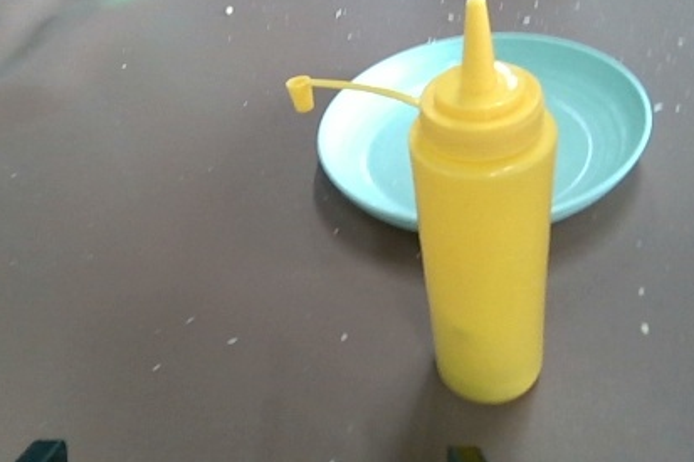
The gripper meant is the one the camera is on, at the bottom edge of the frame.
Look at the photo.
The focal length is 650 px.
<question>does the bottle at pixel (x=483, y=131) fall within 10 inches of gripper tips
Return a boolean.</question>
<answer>True</answer>
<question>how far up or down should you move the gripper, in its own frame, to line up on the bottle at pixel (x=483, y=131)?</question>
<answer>Up: 3.3 inches</answer>
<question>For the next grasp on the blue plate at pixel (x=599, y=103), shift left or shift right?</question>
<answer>Right</answer>
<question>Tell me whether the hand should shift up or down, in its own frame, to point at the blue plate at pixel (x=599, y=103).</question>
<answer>Up</answer>
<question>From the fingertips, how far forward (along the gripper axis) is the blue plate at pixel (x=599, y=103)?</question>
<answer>10.1 inches</answer>
